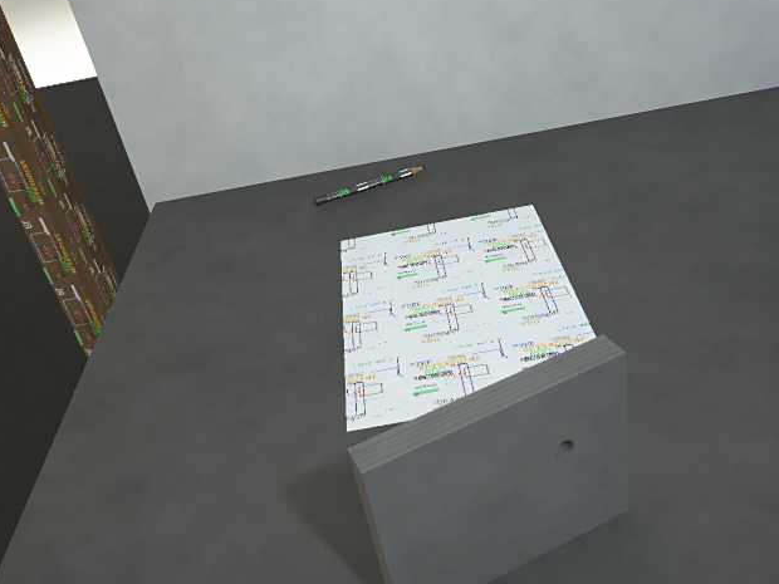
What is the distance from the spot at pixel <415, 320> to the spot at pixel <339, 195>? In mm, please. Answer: 277
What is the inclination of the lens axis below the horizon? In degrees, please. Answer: 33
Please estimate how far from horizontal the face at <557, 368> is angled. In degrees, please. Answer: 0
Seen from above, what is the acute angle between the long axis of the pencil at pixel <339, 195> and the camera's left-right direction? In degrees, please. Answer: 19
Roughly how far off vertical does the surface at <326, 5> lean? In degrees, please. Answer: 0
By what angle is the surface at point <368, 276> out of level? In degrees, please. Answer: 0
